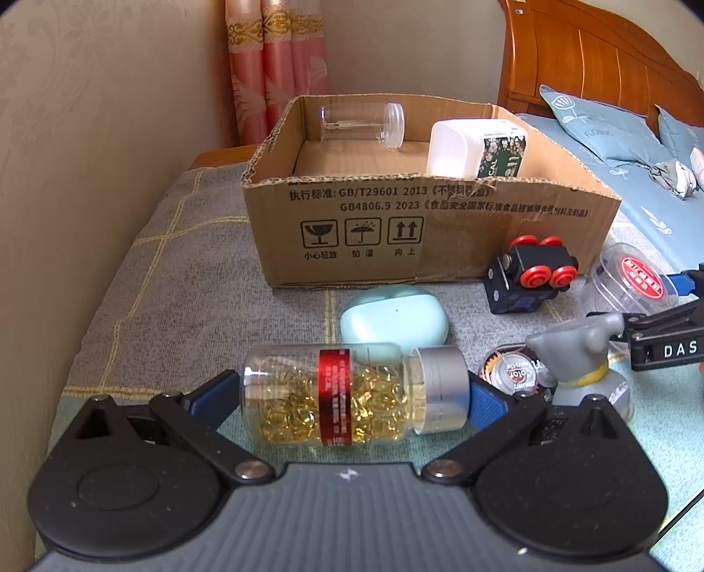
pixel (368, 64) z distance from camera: 103.0 centimetres
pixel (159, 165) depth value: 32.9 centimetres
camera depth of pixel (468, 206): 17.0 centimetres
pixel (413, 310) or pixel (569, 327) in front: Pixel (569, 327)
